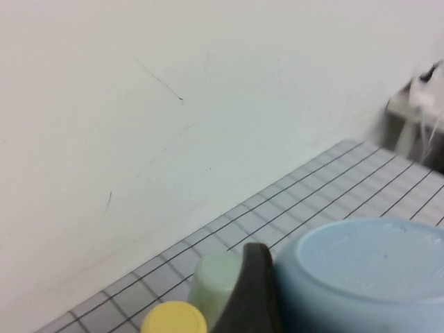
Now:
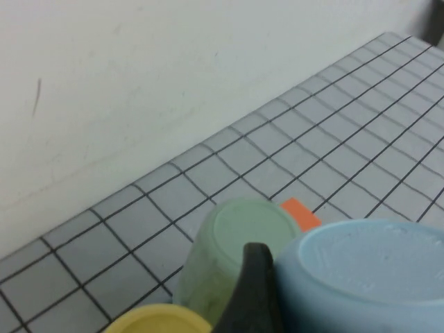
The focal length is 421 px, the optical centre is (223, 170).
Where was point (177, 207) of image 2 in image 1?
[189, 269]
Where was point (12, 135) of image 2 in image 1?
[95, 224]
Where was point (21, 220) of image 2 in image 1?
[92, 277]
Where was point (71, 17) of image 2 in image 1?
[130, 160]
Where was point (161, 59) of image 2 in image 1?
[177, 175]
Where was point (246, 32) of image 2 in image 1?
[230, 154]
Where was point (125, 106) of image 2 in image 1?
[156, 204]
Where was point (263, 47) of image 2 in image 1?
[244, 161]
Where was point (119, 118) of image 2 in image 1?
[152, 211]
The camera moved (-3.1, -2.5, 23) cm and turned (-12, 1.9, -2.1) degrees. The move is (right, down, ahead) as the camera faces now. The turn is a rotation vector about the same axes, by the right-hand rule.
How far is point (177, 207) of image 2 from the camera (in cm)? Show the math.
Same point in image 1: (189, 269)
Lens distortion: small
Corrected for the turn = (189, 269) rotated by (12, -1.9, 2.1) degrees = (174, 178)
Shift in y = 178 − 207 = -29 px
Pixels from centre = 178 − 170 = 8 px
Depth = (focal length × move down − pixels from centre × move ahead) ÷ shift = (421 × (-2.5) − 8 × 23) ÷ (-29) = (-1052.5 − 184) ÷ (-29) = -1236.5 ÷ (-29) = 42.6 cm
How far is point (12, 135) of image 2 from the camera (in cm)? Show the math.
Same point in image 1: (95, 224)
Lens distortion: small
Corrected for the turn = (95, 224) rotated by (12, -1.9, 2.1) degrees = (80, 131)
Shift in x = 80 − 12 = 68 px
Pixels from centre = 80 − 223 = -143 px
Depth = (focal length × move right − pixels from centre × move ahead) ÷ shift = (421 × (-3.1) − (-143) × 23) ÷ 68 = (-1305.1 − (-3289)) ÷ 68 = 1983.9 ÷ 68 = 29.2 cm
